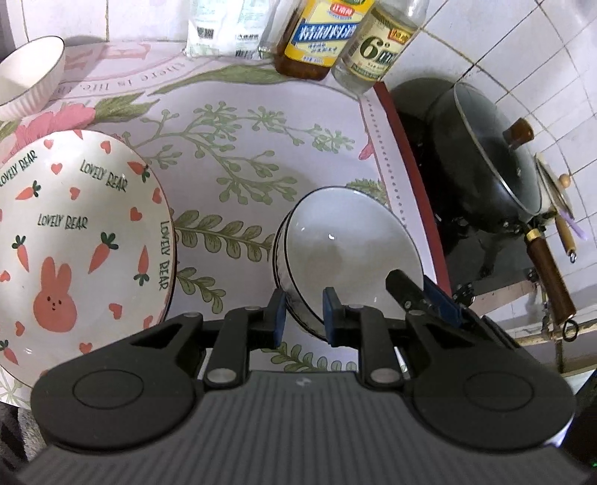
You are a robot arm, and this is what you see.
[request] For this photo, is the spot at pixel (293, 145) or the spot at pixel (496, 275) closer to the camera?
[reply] The spot at pixel (293, 145).
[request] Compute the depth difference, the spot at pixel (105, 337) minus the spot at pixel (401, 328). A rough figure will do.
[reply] Roughly 6 cm.
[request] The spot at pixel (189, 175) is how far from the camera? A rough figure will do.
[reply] Roughly 26 cm.
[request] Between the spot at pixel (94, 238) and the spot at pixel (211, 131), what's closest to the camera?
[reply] The spot at pixel (94, 238).
